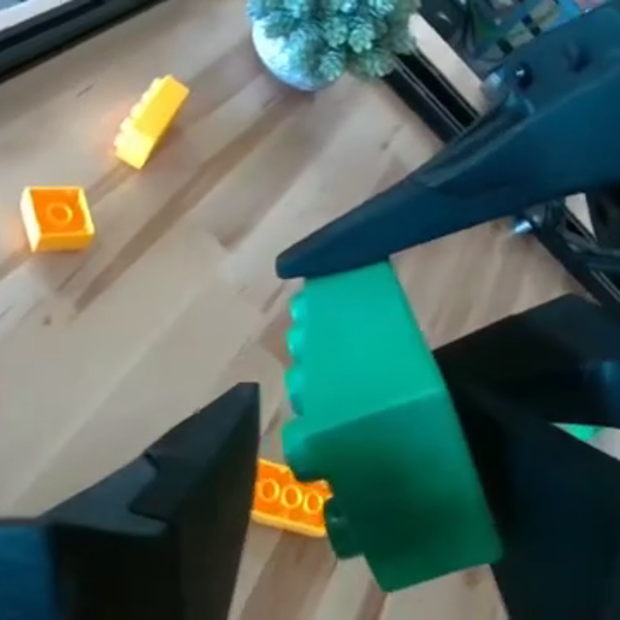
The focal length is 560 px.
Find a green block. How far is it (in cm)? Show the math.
Location: (372, 438)
Opposite edges: (288, 459), (451, 403)
Apparent span = sqrt((451 - 288)^2 + (459 - 403)^2) = 172 px
Real span: about 2.6 cm
Distance from the camera = focal length * real span / apparent span = 560 * 2.6 / 172 = 8.5 cm
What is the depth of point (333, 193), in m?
0.51
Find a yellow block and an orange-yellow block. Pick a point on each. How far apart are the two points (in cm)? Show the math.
Yellow block: pixel (55, 212), depth: about 33.2 cm
Orange-yellow block: pixel (155, 111), depth: about 39.1 cm
Gap in the image plane: about 9.3 cm
Depth gap = 39.1 - 33.2 = 5.9 cm
Straight-line distance = sqrt(gap in the image plane^2 + depth gap^2) = sqrt(9.3^2 + 5.9^2) = 11.0 cm
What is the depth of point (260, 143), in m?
0.48
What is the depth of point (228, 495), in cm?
8.0
